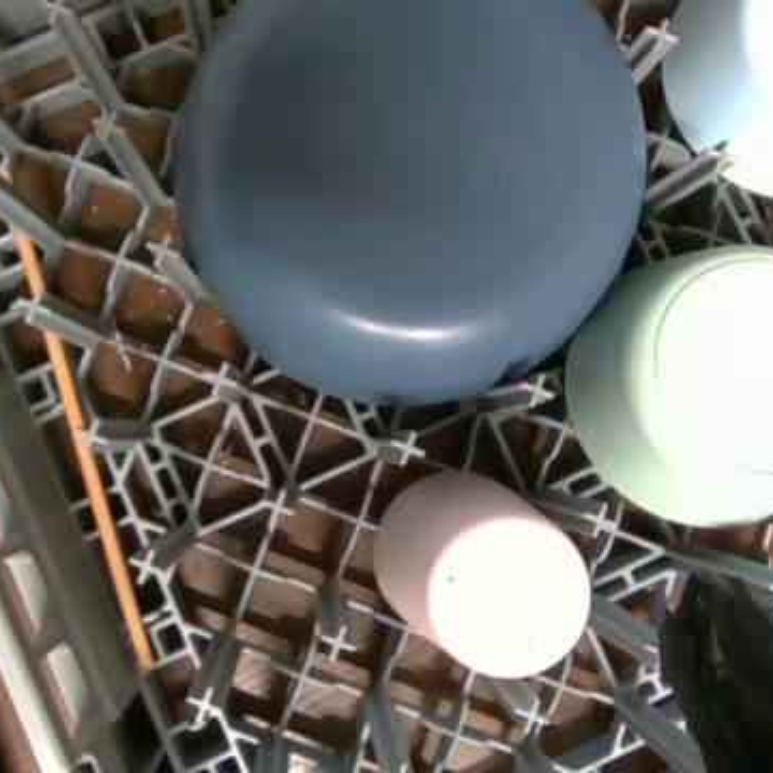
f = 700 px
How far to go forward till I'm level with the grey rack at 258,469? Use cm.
Looks like 21.4 cm.
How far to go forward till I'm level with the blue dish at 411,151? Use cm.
Looks like 19.3 cm.
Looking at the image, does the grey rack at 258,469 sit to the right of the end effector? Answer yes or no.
no
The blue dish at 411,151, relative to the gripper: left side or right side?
Should be right.
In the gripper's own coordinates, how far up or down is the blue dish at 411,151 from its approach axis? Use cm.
The TCP, moving up or down in gripper coordinates to center on the blue dish at 411,151, needs to go 4.3 cm up.
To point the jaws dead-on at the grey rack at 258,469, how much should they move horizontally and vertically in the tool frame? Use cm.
It's 2.9 cm left and 10.5 cm down in the gripper's frame.
